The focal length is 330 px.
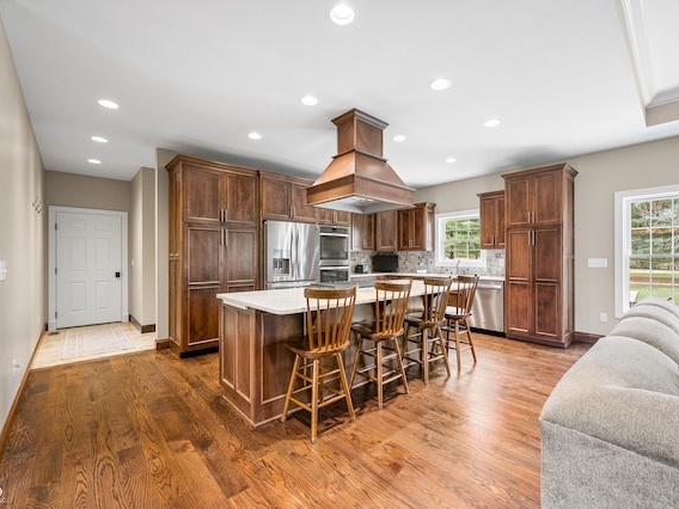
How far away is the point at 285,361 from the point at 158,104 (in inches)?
103

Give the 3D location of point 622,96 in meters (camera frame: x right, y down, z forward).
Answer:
(2.54, -1.42, 2.86)

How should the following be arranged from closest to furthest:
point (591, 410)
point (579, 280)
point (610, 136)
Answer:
point (591, 410), point (610, 136), point (579, 280)

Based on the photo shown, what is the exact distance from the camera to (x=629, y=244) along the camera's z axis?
4130 mm

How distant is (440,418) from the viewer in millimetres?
2445

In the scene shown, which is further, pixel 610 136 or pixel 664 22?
pixel 610 136

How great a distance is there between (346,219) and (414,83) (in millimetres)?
3161

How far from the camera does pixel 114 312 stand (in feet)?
20.1

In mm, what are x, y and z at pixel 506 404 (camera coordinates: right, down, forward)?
(1373, 1233, 2658)

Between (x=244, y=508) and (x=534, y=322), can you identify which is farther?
(x=534, y=322)

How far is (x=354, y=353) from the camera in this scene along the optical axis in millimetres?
2983

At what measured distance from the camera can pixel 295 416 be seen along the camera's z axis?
2.54 metres

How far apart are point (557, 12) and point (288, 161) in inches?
145

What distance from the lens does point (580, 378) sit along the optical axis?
100 cm

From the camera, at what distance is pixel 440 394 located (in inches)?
113

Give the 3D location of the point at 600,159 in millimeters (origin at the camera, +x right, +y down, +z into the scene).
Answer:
(3528, -1280, 4319)

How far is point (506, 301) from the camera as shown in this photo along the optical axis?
477 cm

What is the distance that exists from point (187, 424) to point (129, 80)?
272cm

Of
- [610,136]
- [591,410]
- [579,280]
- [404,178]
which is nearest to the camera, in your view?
[591,410]

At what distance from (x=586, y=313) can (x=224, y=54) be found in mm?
5201

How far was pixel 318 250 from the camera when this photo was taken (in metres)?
5.11

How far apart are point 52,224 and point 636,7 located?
749 centimetres
